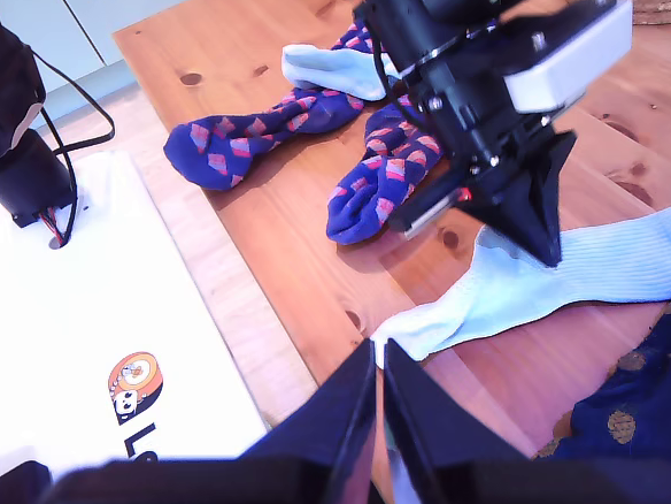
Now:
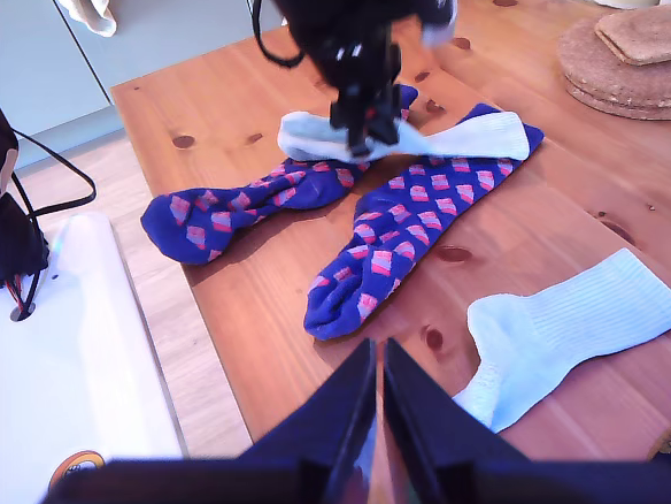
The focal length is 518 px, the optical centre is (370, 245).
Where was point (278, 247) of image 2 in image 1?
[295, 170]
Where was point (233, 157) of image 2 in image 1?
[242, 90]
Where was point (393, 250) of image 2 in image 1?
[406, 158]
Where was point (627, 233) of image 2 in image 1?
[631, 131]
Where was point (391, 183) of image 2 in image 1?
[399, 101]
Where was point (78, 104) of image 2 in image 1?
[73, 66]
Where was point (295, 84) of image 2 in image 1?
[296, 16]
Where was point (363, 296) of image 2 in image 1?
[380, 200]
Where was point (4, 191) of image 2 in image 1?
[27, 127]
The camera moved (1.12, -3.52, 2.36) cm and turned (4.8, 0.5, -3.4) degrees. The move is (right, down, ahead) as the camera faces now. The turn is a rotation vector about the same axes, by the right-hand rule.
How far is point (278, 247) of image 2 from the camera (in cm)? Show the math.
In image 1: (295, 170)
Lens distortion: small
Without the rotation = (295, 170) rotated by (-4.8, -0.5, 3.4) degrees = (294, 209)
Parallax in y = 209 - 247 = -38 px
Pixels from centre = 209 - 245 = -36 px
Depth = (focal length * move down - pixels from centre * move ahead) / parallax = (518 * (-3.52) - (-36) * 2.36) / (-38) = (-1823.36 - (-84.96)) / (-38) = -1738.4 / (-38) = 45.7 cm
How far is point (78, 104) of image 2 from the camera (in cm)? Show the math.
In image 1: (73, 66)
Lens distortion: small
Without the rotation = (73, 66) rotated by (-4.8, -0.5, 3.4) degrees = (85, 96)
Parallax in y = 96 - 104 = -8 px, too small to triangulate
Depth by eye: about 205.4 cm
